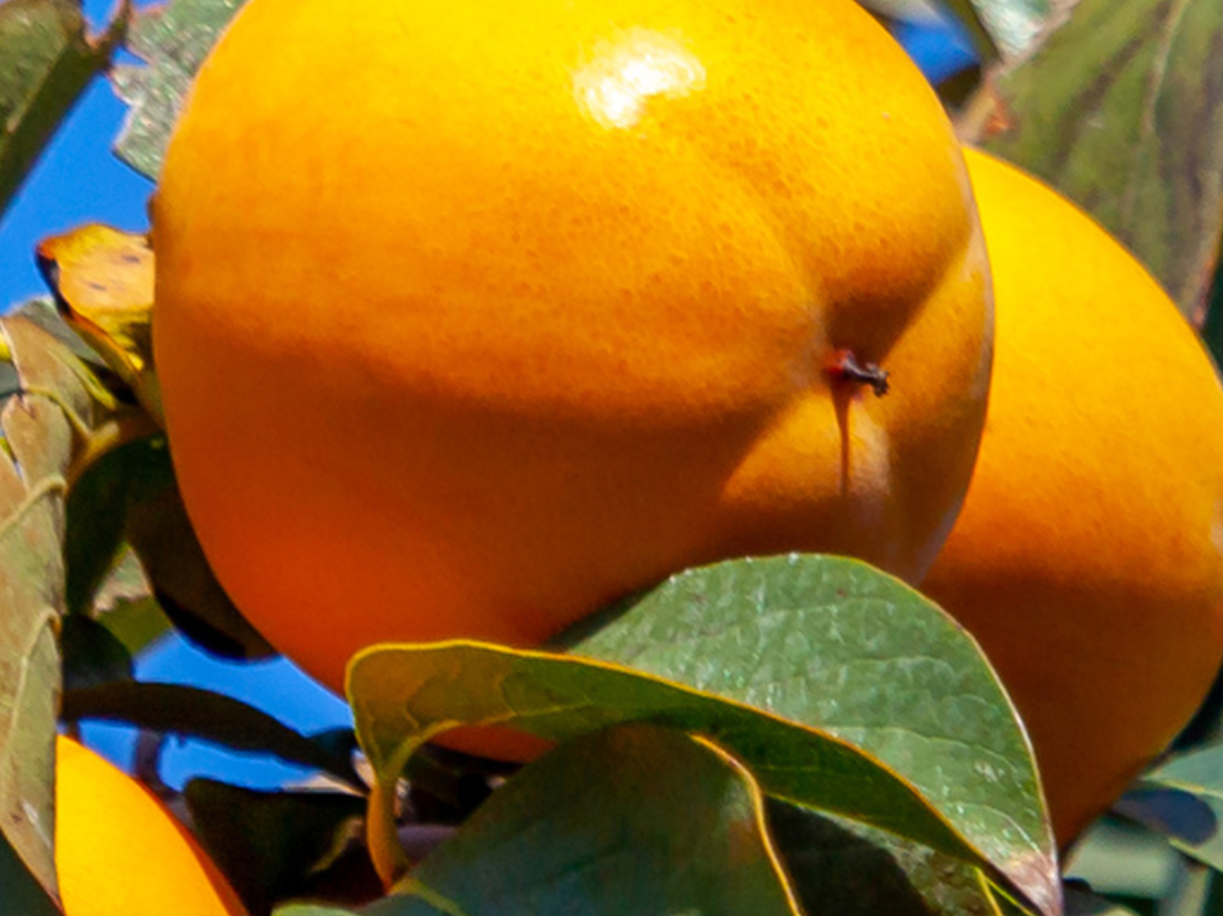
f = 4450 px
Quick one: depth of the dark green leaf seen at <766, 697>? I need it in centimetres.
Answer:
36.2cm
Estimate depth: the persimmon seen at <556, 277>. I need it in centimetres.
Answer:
37.7cm
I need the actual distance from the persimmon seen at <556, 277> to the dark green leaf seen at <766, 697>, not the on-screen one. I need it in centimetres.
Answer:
4.2cm
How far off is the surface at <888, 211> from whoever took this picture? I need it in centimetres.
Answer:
39.0cm
